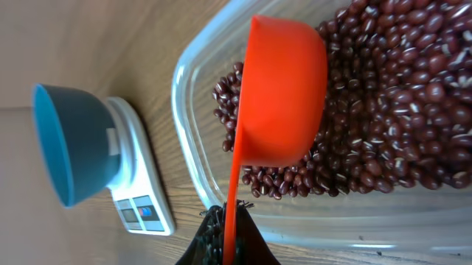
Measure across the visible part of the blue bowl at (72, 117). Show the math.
Real size ≈ 13.6 cm
Opposite edges: (65, 88), (92, 195)
Size in pixels = √((92 - 65)² + (195 - 88)²) = 110 px
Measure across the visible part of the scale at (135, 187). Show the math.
Real size ≈ 20.9 cm
Opposite edges: (107, 99), (150, 234)
Size in pixels = √((150 - 107)² + (234 - 99)²) = 142 px
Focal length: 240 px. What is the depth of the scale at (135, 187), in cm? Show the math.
Distance = focal length · real size / size in pixels = 240 · 20.9 / 142 = 35.3 cm
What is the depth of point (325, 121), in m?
0.136
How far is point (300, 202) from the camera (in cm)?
19.0
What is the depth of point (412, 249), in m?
0.143
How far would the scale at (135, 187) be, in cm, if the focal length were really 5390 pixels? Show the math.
Distance = focal length · real size / size in pixels = 5390 · 20.9 / 142 = 793.3 cm
